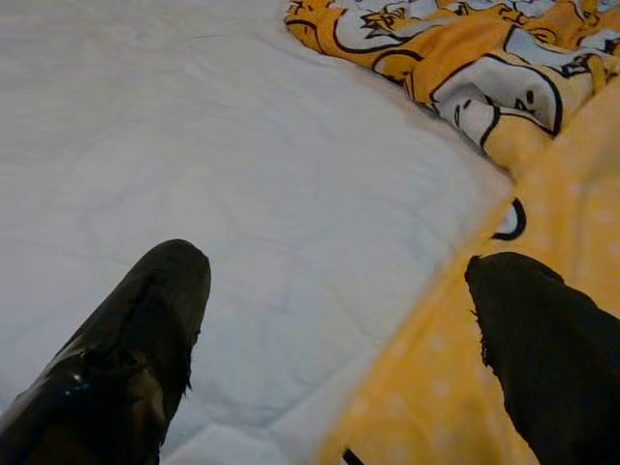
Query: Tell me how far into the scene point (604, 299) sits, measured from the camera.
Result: I'd say 22.8 centimetres.
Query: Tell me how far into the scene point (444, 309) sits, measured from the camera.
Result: I'd say 24.0 centimetres.
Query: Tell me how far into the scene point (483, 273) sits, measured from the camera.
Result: I'd say 9.7 centimetres.
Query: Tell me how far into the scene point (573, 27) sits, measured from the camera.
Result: I'd say 56.7 centimetres.
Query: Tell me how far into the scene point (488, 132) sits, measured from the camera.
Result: I'd say 35.2 centimetres.
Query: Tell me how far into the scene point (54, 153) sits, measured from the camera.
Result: I'd say 39.9 centimetres.
